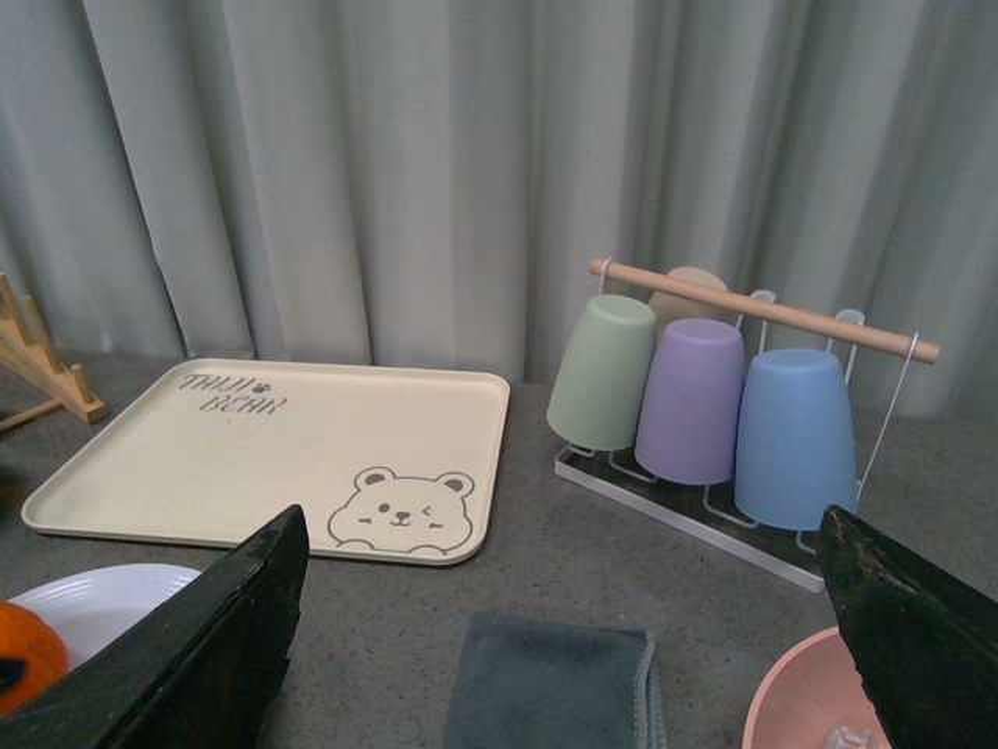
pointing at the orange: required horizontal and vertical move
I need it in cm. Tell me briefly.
Move 26.5 cm to the left and 22.6 cm down.
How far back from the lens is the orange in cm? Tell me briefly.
It's roughly 33.5 cm from the lens.
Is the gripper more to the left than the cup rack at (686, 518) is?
Yes.
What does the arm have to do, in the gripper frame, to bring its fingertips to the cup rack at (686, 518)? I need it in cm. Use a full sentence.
Move the gripper 13.8 cm to the right, 26.7 cm down and 29.3 cm forward.
